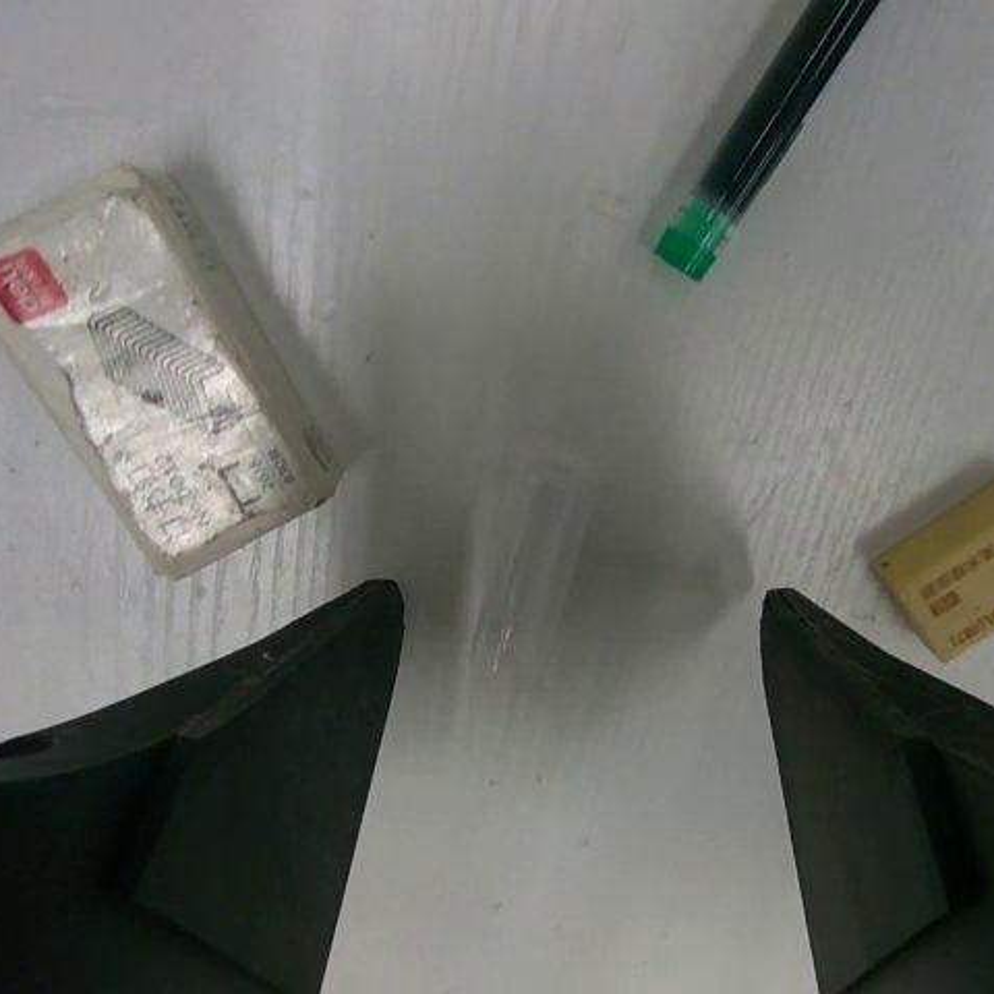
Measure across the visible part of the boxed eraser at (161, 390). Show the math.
Physical span ≈ 5.3 cm
Opposite edges: (50, 202), (249, 539)
Span in pixels = √((249 − 50)² + (539 − 202)²) = 391 px
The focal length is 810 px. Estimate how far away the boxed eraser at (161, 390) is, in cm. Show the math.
Depth = focal length × physical span ÷ span in pixels = 810 × 5.3 ÷ 391 = 11.0 cm
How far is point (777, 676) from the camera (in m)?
0.135
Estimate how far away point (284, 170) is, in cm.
12.3
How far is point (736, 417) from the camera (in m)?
0.145
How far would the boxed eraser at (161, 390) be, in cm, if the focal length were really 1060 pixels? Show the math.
Depth = focal length × physical span ÷ span in pixels = 1060 × 5.3 ÷ 391 = 14.4 cm
